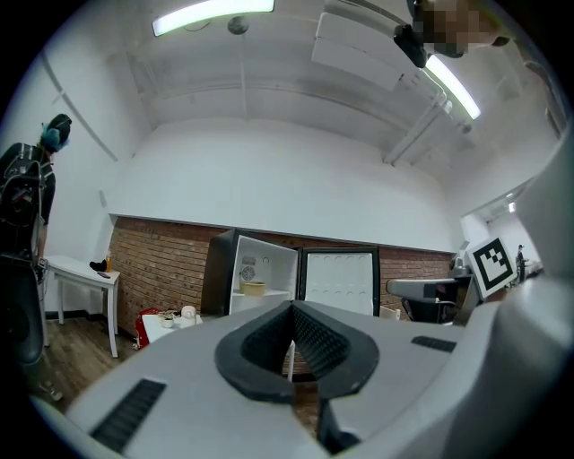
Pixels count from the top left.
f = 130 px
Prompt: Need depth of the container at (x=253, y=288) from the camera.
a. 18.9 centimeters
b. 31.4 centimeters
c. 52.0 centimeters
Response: c. 52.0 centimeters

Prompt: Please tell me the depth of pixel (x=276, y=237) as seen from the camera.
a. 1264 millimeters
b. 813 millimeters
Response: a. 1264 millimeters

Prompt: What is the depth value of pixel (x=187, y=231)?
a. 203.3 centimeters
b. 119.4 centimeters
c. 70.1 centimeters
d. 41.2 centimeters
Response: b. 119.4 centimeters

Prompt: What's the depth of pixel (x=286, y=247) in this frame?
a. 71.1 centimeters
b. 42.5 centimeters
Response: a. 71.1 centimeters

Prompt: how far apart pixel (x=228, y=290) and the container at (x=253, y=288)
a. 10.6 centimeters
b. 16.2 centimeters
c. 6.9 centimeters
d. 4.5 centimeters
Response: a. 10.6 centimeters

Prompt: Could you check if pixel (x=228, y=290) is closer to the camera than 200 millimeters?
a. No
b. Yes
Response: a. No

